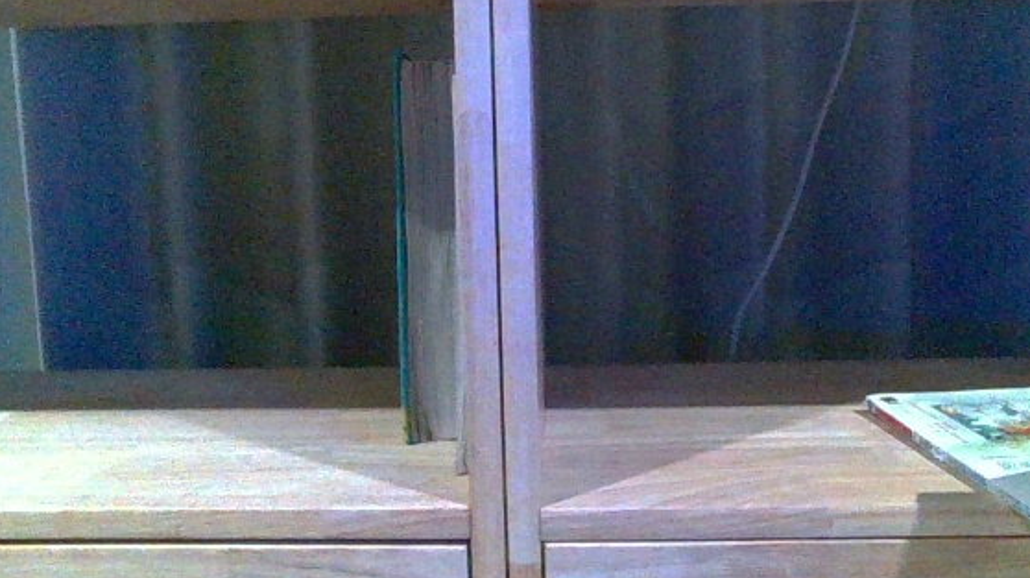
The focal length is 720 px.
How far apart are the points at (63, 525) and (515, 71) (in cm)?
34.3
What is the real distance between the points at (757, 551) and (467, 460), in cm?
16.1
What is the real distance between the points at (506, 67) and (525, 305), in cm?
12.2
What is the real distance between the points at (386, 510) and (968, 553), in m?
0.310
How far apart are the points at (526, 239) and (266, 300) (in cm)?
56.0
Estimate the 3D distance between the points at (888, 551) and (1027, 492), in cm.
7.4
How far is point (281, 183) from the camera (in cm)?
75.7
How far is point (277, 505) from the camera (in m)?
0.408
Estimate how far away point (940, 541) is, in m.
0.383
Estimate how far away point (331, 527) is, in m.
0.384
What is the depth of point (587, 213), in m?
0.746
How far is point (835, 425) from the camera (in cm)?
52.6
